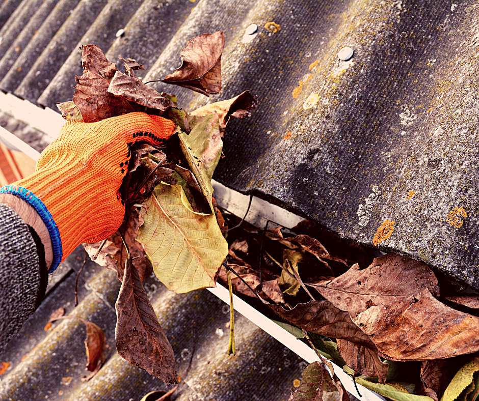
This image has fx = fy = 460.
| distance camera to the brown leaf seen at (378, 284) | 37 cm |
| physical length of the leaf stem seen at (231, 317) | 7 cm |
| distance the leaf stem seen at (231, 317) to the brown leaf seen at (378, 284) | 12 cm |
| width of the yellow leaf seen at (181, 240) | 6 cm |
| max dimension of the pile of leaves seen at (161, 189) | 29 cm |
